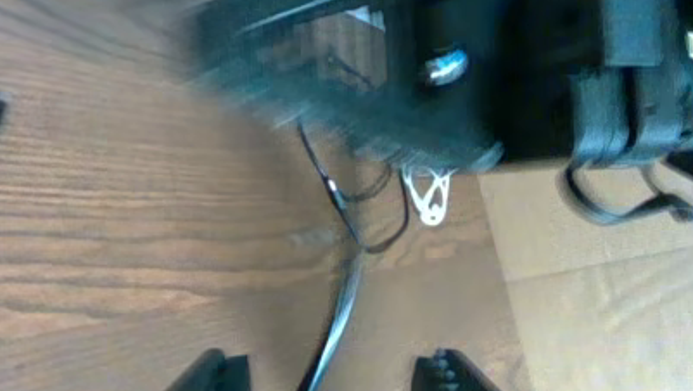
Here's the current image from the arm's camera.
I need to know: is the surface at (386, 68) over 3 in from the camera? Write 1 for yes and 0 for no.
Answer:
1
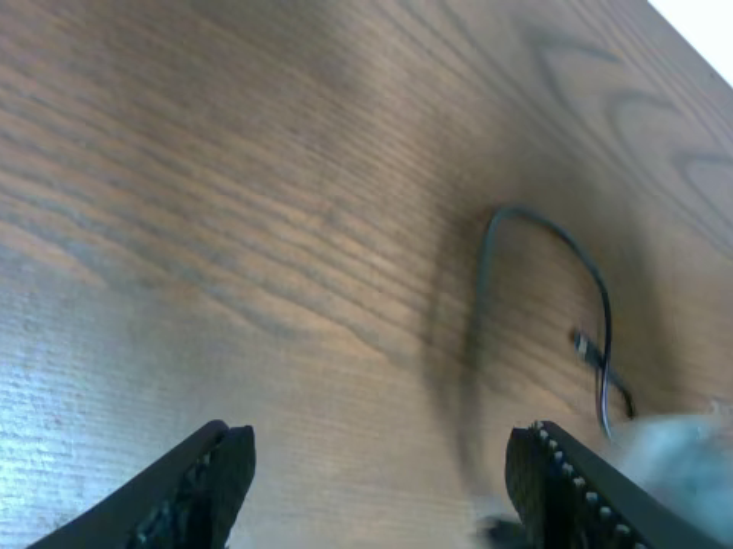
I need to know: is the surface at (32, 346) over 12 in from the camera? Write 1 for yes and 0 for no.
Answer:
0
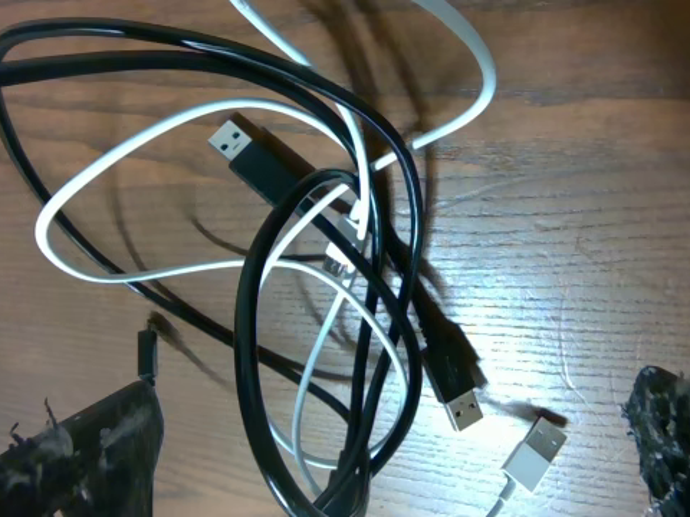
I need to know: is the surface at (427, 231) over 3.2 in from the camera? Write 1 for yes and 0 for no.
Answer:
1
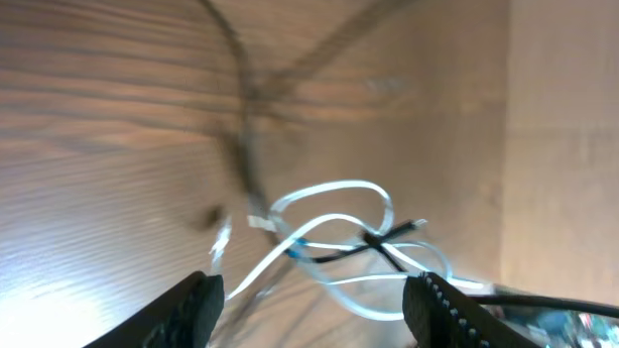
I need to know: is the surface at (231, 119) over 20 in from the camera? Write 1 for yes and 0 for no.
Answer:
0
